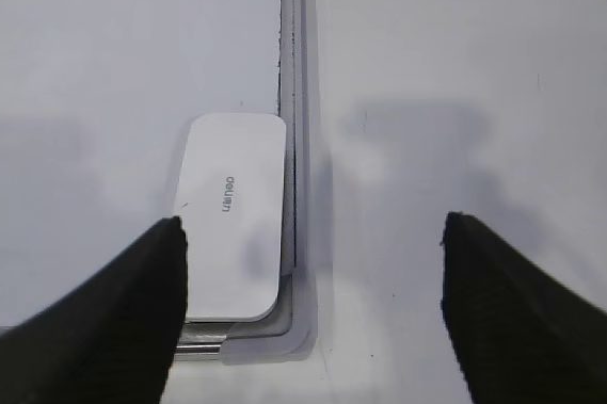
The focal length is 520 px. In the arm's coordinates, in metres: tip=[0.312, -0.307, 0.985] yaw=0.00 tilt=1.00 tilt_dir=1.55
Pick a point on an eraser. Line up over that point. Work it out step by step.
Eraser: pixel (233, 212)
Spot straight below the gripper: (298, 377)
Offset right in the picture: about -0.037 m
Offset up in the picture: about 0.078 m
Picture right, in the arm's axes = (cos(yaw), sin(yaw)) = (cos(0.00), sin(0.00)) = (1.000, 0.000)
Picture up, in the arm's axes = (-sin(yaw), cos(yaw)) = (0.000, 1.000)
Move = offset right * picture right + offset up * picture up = -0.037 * (1.000, 0.000) + 0.078 * (0.000, 1.000) = (-0.037, 0.078) m
New position = tip + move = (0.312, -0.307) + (-0.037, 0.078) = (0.275, -0.229) m
Length of the move = sqrt((-0.037)^2 + 0.078^2) = 0.086 m
Lined up before the move (within 0.02 m)? 0.086 >= 0.02, so no
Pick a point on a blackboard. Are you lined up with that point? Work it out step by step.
Blackboard: pixel (104, 31)
Spot straight below the gripper: (298, 377)
Offset right in the picture: about -0.157 m
Offset up in the picture: about 0.260 m
Picture right, in the arm's axes = (cos(yaw), sin(yaw)) = (cos(0.00), sin(0.00)) = (1.000, 0.000)
Picture up, in the arm's axes = (-sin(yaw), cos(yaw)) = (0.000, 1.000)
Move = offset right * picture right + offset up * picture up = -0.157 * (1.000, 0.000) + 0.260 * (0.000, 1.000) = (-0.157, 0.260) m
New position = tip + move = (0.312, -0.307) + (-0.157, 0.260) = (0.155, -0.047) m
Length of the move = sqrt((-0.157)^2 + 0.260^2) = 0.304 m
Lined up (within 0.02 m)? 0.304 >= 0.02, so no
